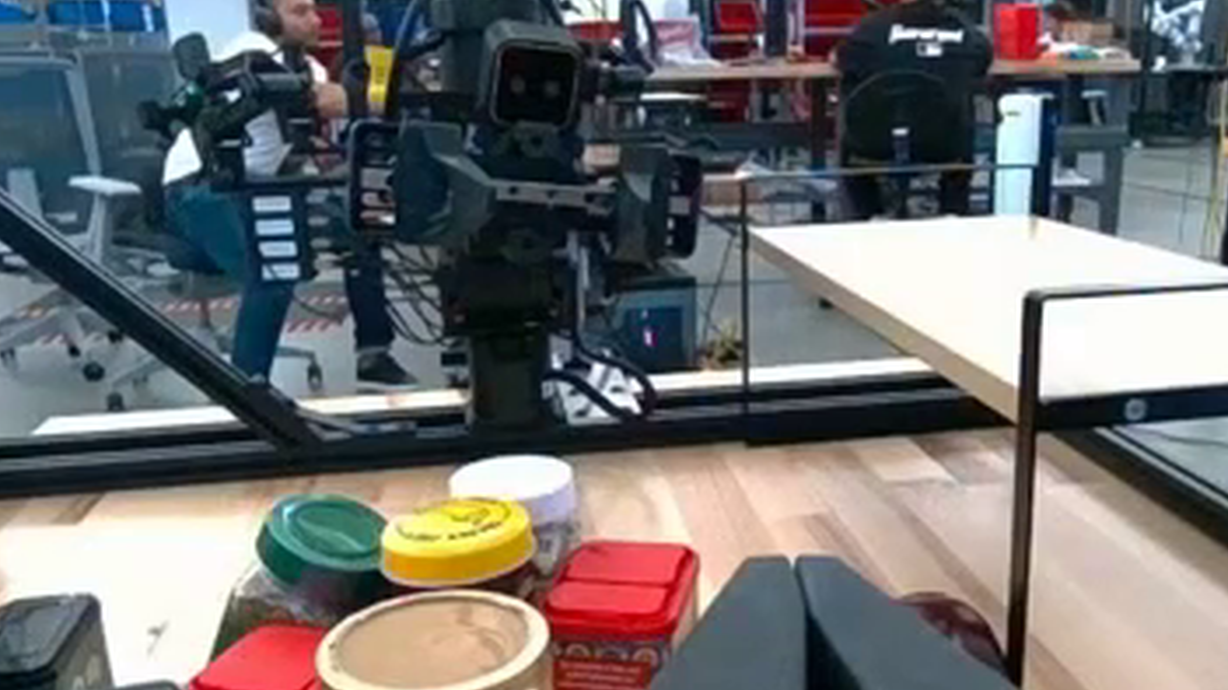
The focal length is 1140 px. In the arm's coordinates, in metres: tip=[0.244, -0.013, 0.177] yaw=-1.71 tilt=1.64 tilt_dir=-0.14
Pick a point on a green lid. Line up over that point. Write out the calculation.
Green lid: at (323, 530)
Spot straight below the gripper: below the image
Offset right in the image ≈ -0.135 m
Offset up in the image ≈ 0.252 m
Image right, in the arm's axes = (cos(yaw), sin(yaw)) = (cos(-1.71), sin(-1.71)) = (-0.139, -0.990)
Image up, in the arm's axes = (-sin(yaw), cos(yaw)) = (0.990, -0.139)
Move = offset right × image right + offset up × image up = -0.135 × (-0.139, -0.990) + 0.252 × (0.990, -0.139) = (0.268, 0.099) m
New position = tip + move = (0.244, -0.013) + (0.268, 0.099) = (0.512, 0.086) m
Distance to move = √(0.268² + 0.099²) = 0.286 m
Lined up to begin with (within 0.02 m)? 0.286 ≥ 0.02, so no
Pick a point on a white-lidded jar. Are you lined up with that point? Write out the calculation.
White-lidded jar: at (526, 478)
Spot straight below the gripper: below the image
Offset right in the image ≈ -0.074 m
Offset up in the image ≈ 0.302 m
Image right, in the arm's axes = (cos(yaw), sin(yaw)) = (cos(-1.71), sin(-1.71)) = (-0.139, -0.990)
Image up, in the arm's axes = (-sin(yaw), cos(yaw)) = (0.990, -0.139)
Move = offset right × image right + offset up × image up = -0.074 × (-0.139, -0.990) + 0.302 × (0.990, -0.139) = (0.309, 0.031) m
New position = tip + move = (0.244, -0.013) + (0.309, 0.031) = (0.553, 0.018) m
Distance to move = √(0.309² + 0.031²) = 0.311 m
Lined up (within 0.02 m)? 0.311 ≥ 0.02, so no
